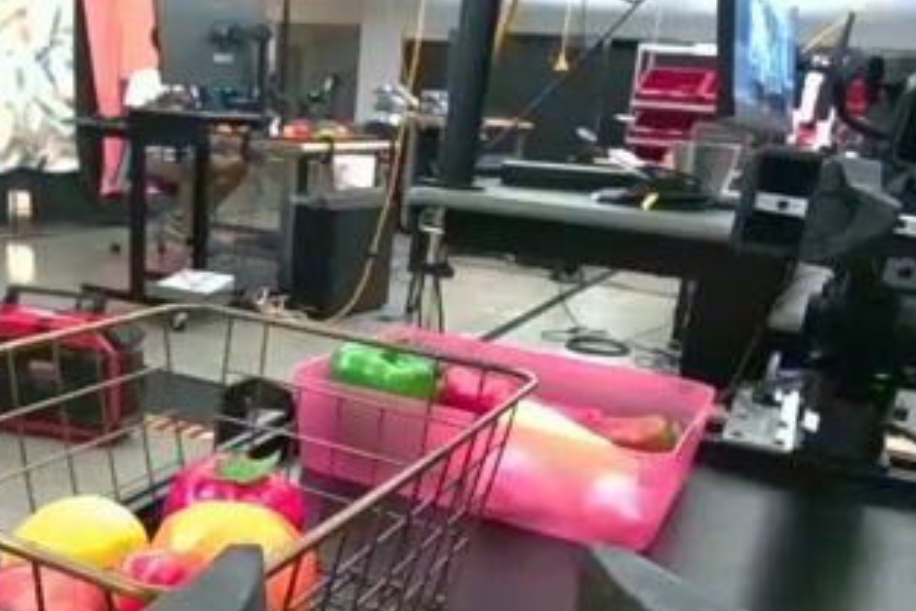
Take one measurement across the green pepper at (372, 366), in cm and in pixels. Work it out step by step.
True size ≈ 7.4 cm
Edge pixels: (332, 358), (437, 381)
Size in the image = √((437 - 332)² + (381 - 358)²) = 107 px
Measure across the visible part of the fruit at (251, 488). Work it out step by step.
True size ≈ 6.3 cm
Edge pixels: (177, 479), (302, 495)
Size in the image = √((302 - 177)² + (495 - 479)²) = 126 px
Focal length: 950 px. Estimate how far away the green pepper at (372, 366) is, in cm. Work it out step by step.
Distance = focal length × true size / size in the image = 950 × 7.4 / 107 = 65.7 cm
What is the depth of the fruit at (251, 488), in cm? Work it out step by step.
Distance = focal length × true size / size in the image = 950 × 6.3 / 126 = 47.5 cm
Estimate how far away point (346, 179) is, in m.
5.201
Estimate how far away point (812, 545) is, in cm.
58.7
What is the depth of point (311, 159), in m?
5.117
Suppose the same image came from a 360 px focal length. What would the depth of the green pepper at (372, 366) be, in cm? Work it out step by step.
Distance = focal length × true size / size in the image = 360 × 7.4 / 107 = 24.9 cm
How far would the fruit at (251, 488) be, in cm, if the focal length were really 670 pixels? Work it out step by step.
Distance = focal length × true size / size in the image = 670 × 6.3 / 126 = 33.5 cm
